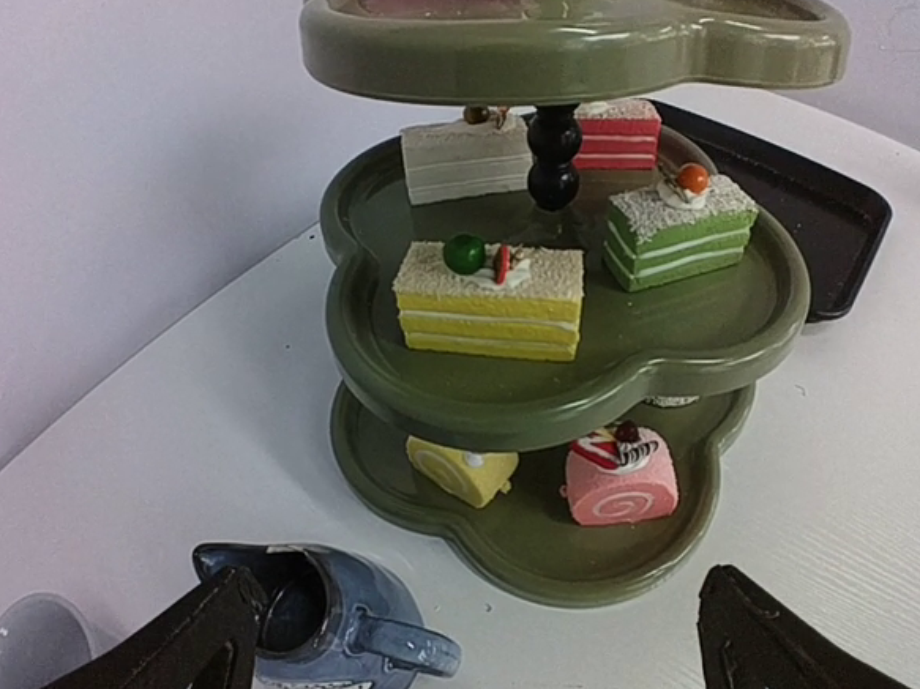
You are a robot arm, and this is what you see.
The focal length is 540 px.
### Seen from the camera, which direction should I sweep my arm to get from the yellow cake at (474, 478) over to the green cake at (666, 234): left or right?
right

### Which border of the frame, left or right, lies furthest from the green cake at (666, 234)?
left

